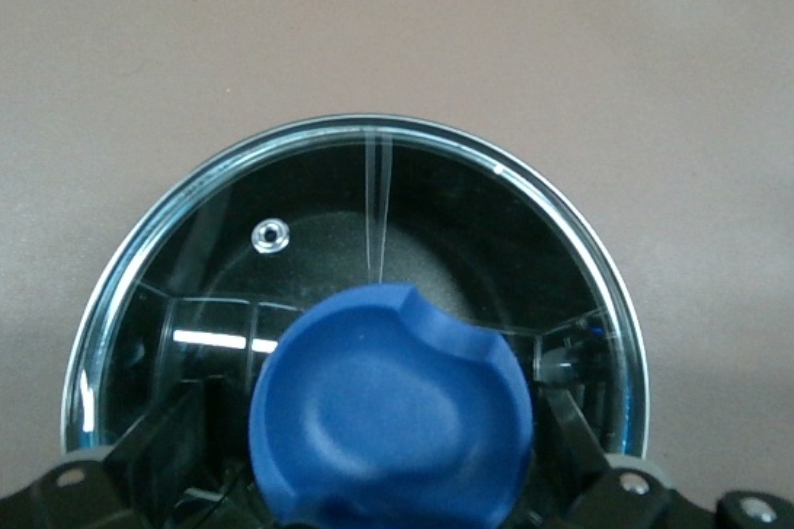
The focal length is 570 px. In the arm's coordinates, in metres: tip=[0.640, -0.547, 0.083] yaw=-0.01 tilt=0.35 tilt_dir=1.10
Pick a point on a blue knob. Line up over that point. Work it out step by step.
Blue knob: at (393, 419)
Where the gripper would land: (373, 419)
Error right in the picture ≈ 0.001 m
Error up in the picture ≈ 0.006 m
Picture right, in the arm's axes = (cos(yaw), sin(yaw)) = (cos(-0.01), sin(-0.01)) = (1.000, -0.010)
Picture up, in the arm's axes = (-sin(yaw), cos(yaw)) = (0.010, 1.000)
Move = error right · picture right + error up · picture up = 0.001 · (1.000, -0.010) + 0.006 · (0.010, 1.000) = (0.001, 0.006) m
Goal = tip + move = (0.640, -0.547) + (0.001, 0.006) = (0.641, -0.541) m
Distance to move = √(0.001² + 0.006²) = 0.006 m
Lined up before the move (within 0.02 m)? 0.006 < 0.02, so yes
